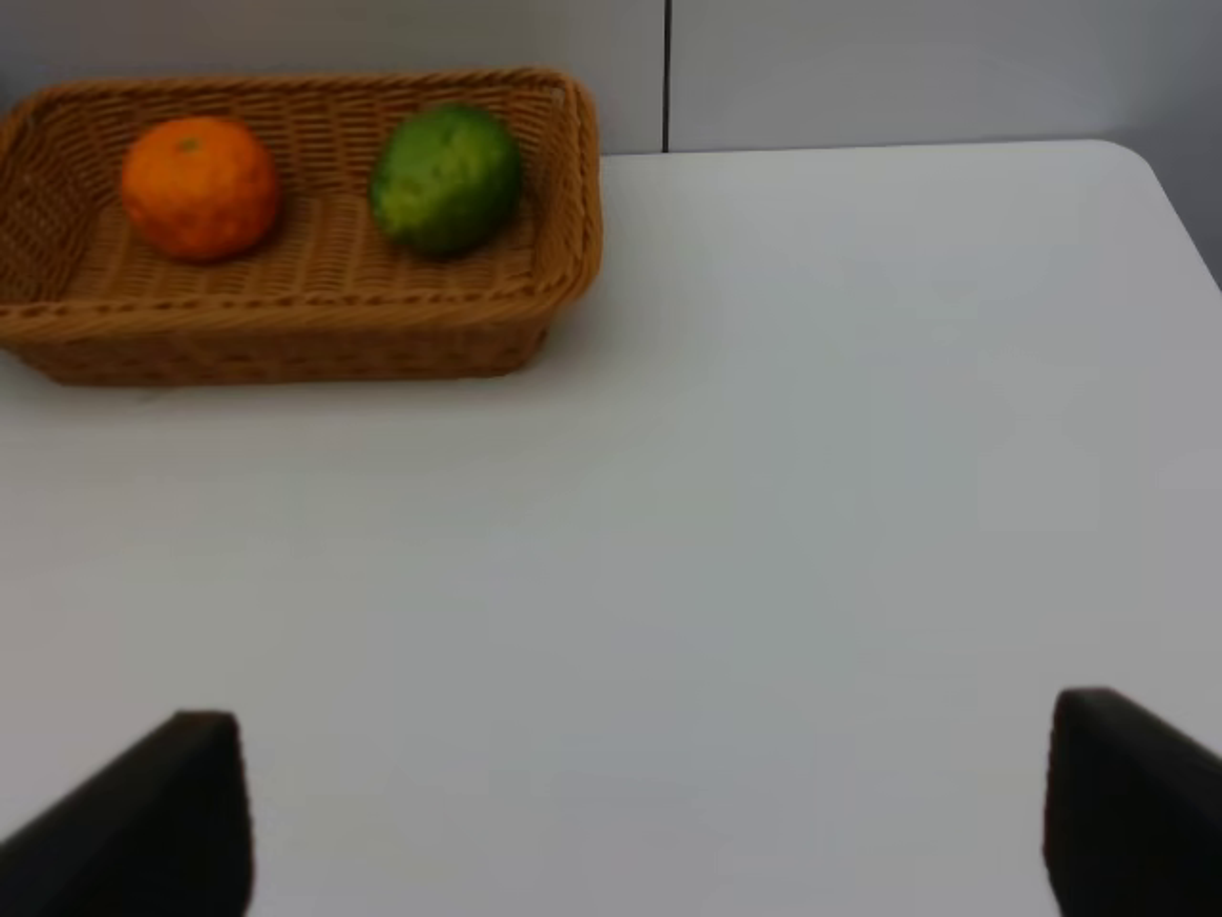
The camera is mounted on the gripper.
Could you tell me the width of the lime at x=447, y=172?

2.7 inches

